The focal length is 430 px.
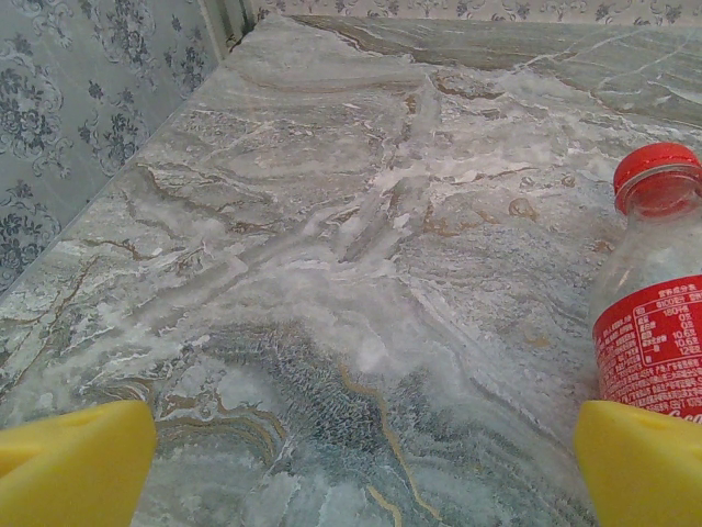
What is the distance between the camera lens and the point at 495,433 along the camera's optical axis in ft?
0.492

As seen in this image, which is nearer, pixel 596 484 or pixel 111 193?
pixel 596 484

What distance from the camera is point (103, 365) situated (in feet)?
0.589

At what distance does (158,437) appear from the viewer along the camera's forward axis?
6.24 inches

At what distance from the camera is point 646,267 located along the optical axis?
0.135m

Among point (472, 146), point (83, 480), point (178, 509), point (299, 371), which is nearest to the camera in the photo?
point (83, 480)

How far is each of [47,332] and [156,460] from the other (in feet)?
0.288

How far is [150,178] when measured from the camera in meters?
0.257

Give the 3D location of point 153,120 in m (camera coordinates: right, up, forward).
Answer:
(-0.178, 0.126, 0.375)

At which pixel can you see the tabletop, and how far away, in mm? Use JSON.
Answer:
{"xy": [330, 220], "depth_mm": 223}

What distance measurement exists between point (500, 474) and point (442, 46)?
0.307m

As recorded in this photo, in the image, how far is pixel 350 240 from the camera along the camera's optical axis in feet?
0.695

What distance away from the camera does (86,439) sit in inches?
2.88

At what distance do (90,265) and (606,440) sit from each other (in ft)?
0.754

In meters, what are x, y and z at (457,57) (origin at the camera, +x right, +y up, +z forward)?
(0.076, 0.154, 0.320)

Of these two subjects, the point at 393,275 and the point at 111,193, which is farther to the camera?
the point at 111,193

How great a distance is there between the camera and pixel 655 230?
0.158m

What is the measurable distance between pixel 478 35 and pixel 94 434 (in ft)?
1.206

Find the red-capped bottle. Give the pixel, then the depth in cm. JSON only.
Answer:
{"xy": [655, 298], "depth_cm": 12.0}
